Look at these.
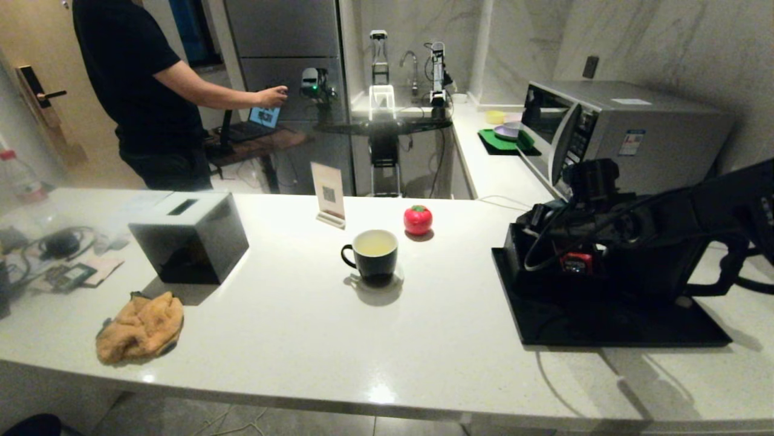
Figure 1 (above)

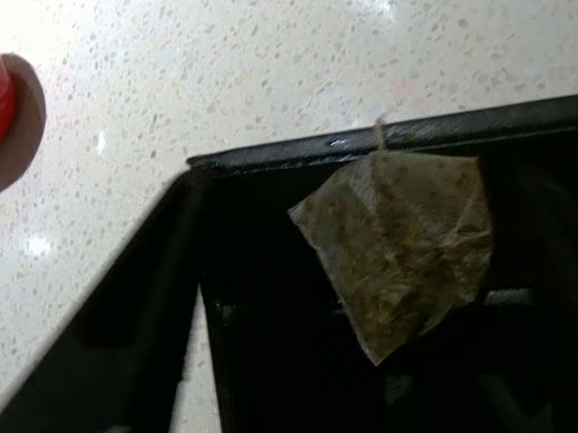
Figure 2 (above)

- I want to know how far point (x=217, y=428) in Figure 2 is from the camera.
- Point (x=217, y=428) in Figure 2 sits about 22.2 centimetres away.
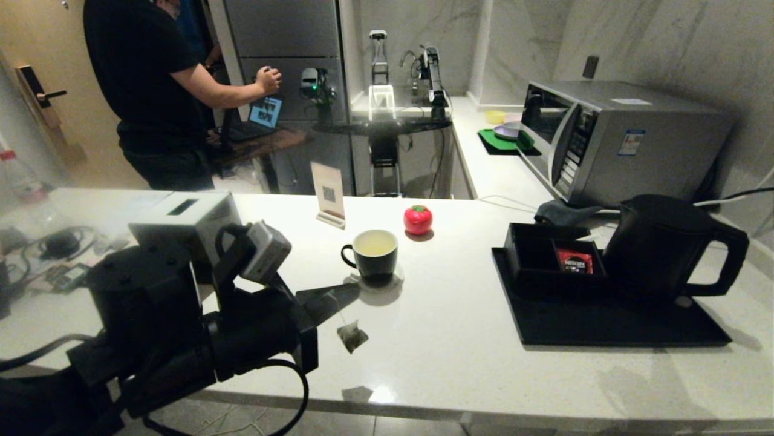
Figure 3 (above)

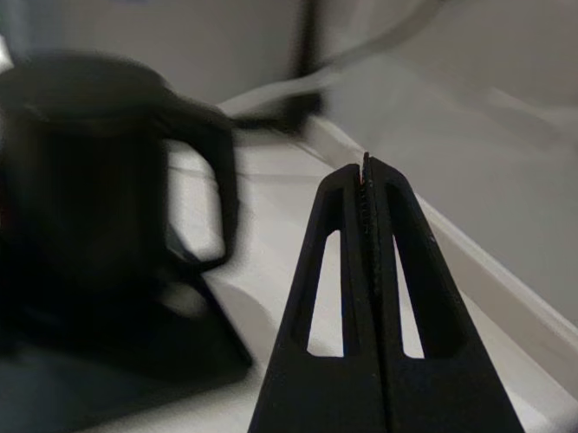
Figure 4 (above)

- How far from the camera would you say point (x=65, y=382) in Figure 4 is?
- Approximately 38.2 centimetres.
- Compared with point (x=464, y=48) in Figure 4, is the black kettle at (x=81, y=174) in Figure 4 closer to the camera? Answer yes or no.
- Yes
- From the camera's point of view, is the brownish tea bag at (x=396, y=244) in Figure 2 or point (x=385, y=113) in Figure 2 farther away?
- Point (x=385, y=113) in Figure 2 is more distant.
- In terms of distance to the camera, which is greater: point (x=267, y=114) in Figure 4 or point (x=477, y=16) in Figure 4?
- Farther: point (x=267, y=114) in Figure 4
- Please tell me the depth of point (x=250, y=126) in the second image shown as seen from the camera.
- Close to 23.7 centimetres.
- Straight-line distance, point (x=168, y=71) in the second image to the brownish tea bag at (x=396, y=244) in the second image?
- Approximately 18.6 centimetres.
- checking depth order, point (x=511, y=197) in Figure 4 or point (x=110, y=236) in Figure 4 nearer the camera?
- That would be point (x=110, y=236) in Figure 4.
